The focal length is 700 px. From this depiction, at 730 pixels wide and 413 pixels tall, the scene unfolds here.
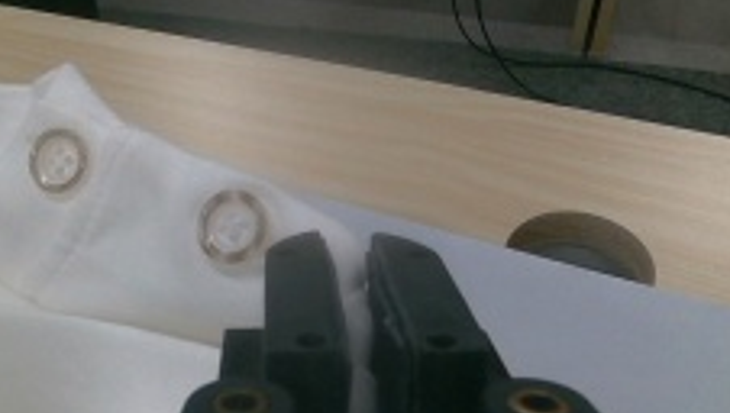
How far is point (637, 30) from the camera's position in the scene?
1.466m

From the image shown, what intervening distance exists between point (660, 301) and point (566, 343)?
33mm

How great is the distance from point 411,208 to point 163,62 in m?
0.161

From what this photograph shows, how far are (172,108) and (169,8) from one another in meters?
1.434

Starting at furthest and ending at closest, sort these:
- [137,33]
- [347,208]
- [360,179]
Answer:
1. [137,33]
2. [360,179]
3. [347,208]

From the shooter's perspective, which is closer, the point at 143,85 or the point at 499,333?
the point at 499,333

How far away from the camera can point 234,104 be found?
1.078ft

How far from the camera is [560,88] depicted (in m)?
1.357

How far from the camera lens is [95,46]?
36.7 centimetres

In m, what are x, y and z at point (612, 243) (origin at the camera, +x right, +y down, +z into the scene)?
(0.087, 0.014, 0.263)

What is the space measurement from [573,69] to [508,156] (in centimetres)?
116.9

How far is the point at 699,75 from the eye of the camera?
53.80 inches

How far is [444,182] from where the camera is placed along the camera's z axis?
288 mm

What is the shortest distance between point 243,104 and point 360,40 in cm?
121.2

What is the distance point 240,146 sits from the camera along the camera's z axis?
307 millimetres

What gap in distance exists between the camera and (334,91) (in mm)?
332

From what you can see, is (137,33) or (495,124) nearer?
(495,124)

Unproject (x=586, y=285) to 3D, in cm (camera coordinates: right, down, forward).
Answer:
(6.7, 2.5, 22.3)

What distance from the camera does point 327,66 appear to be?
0.346 m

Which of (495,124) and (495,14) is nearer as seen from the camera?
(495,124)

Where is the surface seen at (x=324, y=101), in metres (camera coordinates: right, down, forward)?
(-0.020, -0.048, 0.327)

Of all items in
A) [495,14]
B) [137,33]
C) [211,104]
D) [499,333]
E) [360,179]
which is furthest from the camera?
[495,14]

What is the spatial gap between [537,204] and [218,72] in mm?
168
